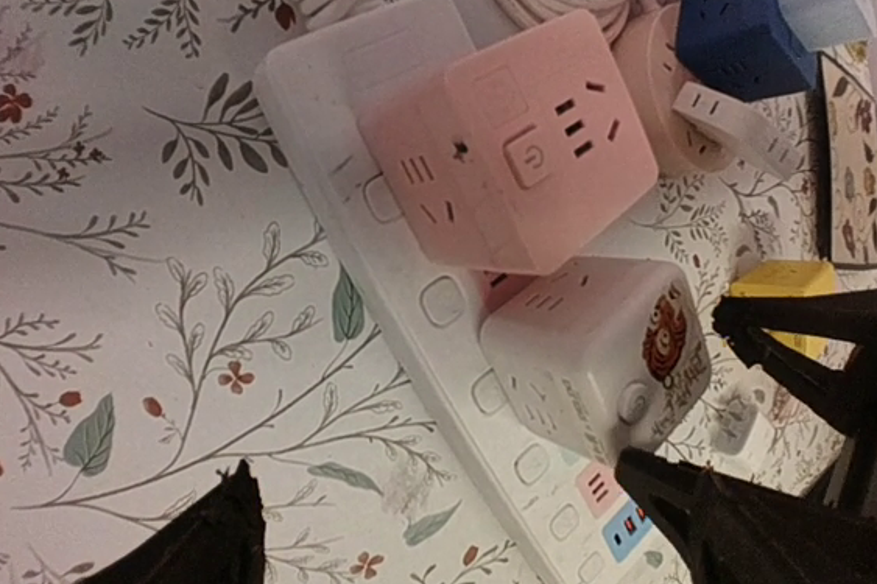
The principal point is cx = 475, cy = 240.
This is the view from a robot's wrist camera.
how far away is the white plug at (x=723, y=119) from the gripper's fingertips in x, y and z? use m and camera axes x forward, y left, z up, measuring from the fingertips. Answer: (0.127, -0.113, 0.107)
